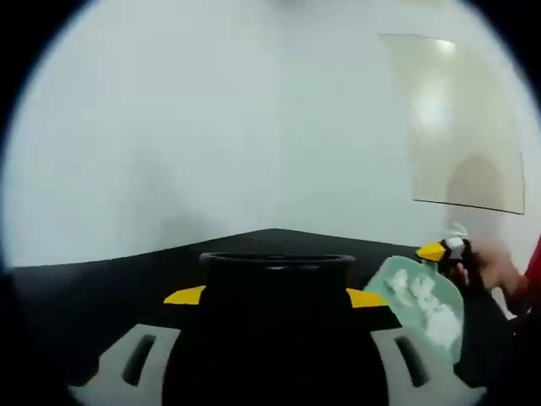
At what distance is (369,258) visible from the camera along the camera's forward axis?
37.3 cm

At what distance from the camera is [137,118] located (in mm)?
281

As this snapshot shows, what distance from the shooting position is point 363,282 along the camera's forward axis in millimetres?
255

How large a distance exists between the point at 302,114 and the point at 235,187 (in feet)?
1.35

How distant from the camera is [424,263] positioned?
180 mm

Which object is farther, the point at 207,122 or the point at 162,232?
the point at 207,122

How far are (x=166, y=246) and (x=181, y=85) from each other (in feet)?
1.42

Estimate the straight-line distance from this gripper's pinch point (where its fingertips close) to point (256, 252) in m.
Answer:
0.31

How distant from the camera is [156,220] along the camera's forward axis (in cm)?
37.0

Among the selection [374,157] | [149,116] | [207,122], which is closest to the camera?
[149,116]

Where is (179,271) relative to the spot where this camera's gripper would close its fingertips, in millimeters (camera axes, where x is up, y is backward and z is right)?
(-65, -160, -177)

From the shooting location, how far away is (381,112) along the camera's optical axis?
47.8cm

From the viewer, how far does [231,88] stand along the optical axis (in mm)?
480

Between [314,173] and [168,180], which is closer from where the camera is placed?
[168,180]

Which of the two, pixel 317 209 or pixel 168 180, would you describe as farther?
pixel 317 209

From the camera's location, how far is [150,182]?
346mm

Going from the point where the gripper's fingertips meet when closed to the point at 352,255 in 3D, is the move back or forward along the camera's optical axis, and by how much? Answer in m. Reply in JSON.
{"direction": "forward", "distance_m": 0.276}

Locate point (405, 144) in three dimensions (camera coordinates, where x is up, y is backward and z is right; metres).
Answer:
(0.210, -0.443, 0.421)

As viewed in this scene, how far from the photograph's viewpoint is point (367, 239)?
0.54 m

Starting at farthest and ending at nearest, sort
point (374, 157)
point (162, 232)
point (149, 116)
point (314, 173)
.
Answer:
point (314, 173) → point (374, 157) → point (162, 232) → point (149, 116)

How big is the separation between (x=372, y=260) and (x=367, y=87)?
60.1cm

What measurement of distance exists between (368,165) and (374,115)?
188 mm

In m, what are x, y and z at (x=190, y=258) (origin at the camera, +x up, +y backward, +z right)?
(-0.110, -0.355, -0.190)

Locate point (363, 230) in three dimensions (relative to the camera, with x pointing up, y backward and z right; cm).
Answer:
(-7.3, -55.0, 29.6)

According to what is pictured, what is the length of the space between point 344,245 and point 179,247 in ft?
1.52

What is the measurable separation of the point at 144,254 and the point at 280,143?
63.6 centimetres

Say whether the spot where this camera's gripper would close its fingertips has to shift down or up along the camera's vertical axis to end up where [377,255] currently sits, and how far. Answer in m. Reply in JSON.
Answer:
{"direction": "down", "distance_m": 0.067}
